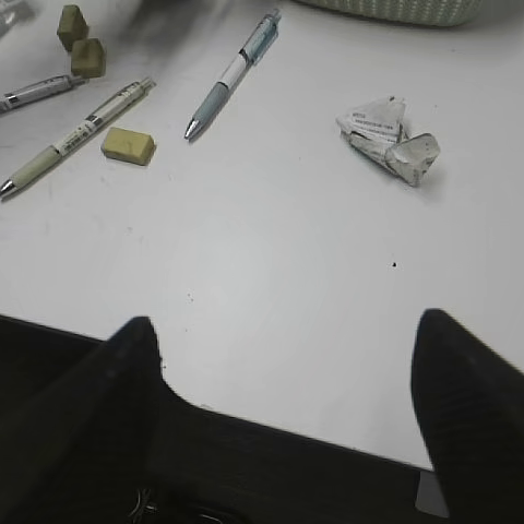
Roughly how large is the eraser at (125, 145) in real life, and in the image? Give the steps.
Physical span ≈ 3.5 cm
Opposite edges: (105, 140), (153, 152)
Apparent span = √((153 - 105)² + (152 - 140)²) = 49 px
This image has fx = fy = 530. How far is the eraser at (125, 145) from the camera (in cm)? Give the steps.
Distance = focal length × physical span / apparent span = 530 × 3.5 / 49 = 37.9 cm
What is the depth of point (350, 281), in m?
0.348
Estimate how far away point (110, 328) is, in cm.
34.3
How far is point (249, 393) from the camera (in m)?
0.320
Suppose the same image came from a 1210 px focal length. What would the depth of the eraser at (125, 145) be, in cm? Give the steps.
Distance = focal length × physical span / apparent span = 1210 × 3.5 / 49 = 86.4 cm
